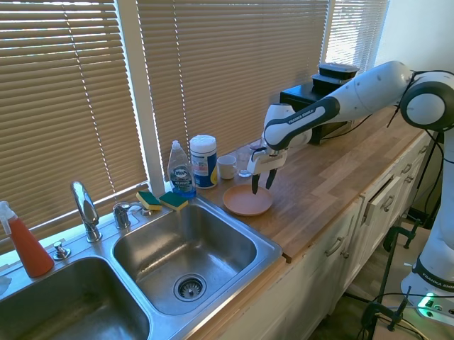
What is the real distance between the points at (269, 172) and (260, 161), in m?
0.13
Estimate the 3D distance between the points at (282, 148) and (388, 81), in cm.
33.0
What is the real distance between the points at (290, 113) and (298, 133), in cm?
14.4
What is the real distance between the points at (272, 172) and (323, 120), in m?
0.39
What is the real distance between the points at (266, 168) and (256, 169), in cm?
6.2
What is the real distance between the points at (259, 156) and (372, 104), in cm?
39.6
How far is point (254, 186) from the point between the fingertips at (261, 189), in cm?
5.8
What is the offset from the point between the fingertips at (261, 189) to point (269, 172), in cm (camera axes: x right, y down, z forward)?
3.5, -6.8, 0.3
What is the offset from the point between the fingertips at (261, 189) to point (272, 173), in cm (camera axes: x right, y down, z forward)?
4.5, -6.2, -0.6
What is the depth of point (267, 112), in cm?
100.1
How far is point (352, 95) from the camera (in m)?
0.75
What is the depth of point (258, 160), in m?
1.01
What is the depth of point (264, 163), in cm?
104.3
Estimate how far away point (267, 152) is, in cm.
103.6
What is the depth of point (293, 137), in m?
0.86
